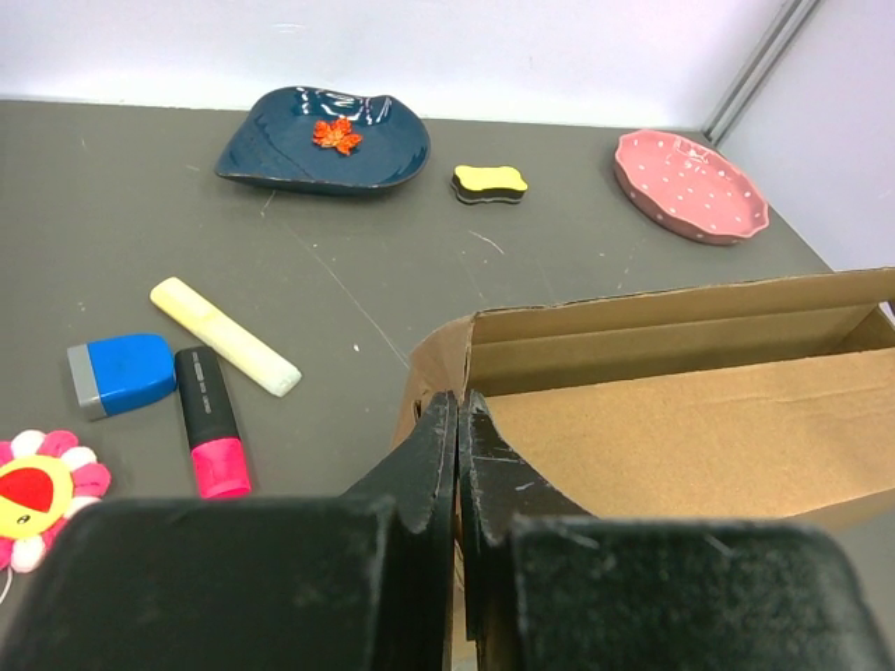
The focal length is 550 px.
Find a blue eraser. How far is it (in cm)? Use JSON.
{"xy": [122, 373], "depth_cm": 31.8}
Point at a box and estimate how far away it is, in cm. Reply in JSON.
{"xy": [732, 399], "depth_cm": 20.2}
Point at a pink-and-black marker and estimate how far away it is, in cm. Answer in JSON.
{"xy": [213, 434], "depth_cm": 31.5}
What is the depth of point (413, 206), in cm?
51.4
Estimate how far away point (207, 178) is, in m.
0.466
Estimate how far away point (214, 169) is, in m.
0.475
